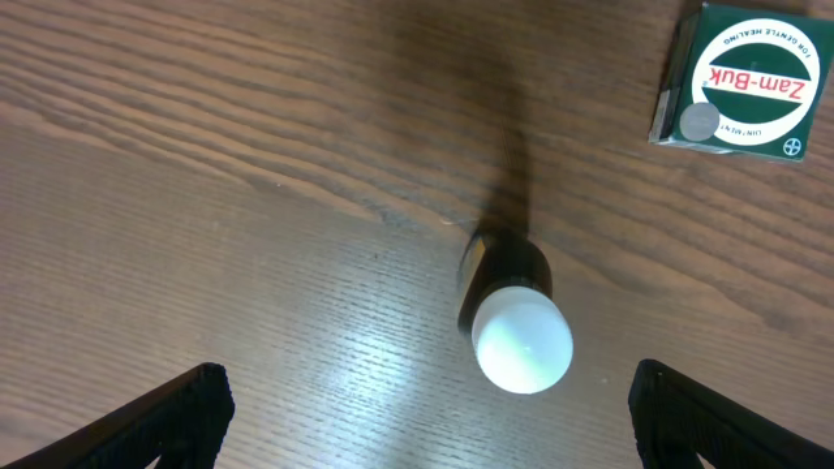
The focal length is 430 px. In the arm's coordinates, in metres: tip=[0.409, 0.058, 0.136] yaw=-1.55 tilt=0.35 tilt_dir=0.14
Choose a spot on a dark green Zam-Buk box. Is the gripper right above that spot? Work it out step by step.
Dark green Zam-Buk box: at (751, 56)
Spot straight below the gripper: (429, 268)
Gap right in the picture ≈ 0.145 m
Gap up in the picture ≈ 0.107 m
Picture right, in the arm's axes = (cos(yaw), sin(yaw)) = (cos(-1.55), sin(-1.55)) = (0.021, -1.000)
Picture up, in the arm's axes = (-sin(yaw), cos(yaw)) = (1.000, 0.021)
Move = gap right × picture right + gap up × picture up = 0.145 × (0.021, -1.000) + 0.107 × (1.000, 0.021) = (0.110, -0.143) m
Goal = tip + move = (0.409, 0.058) + (0.110, -0.143) = (0.519, -0.085) m
Length of the move = √(0.110² + (-0.143)²) = 0.180 m
Lined up (within 0.02 m)? 0.180 ≥ 0.02, so no
